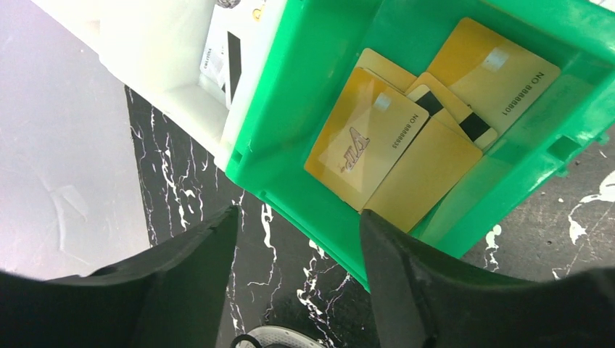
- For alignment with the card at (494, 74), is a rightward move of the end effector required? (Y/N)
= Y
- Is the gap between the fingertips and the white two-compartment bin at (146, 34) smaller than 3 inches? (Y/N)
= N
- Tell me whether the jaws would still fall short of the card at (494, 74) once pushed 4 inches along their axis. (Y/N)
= N
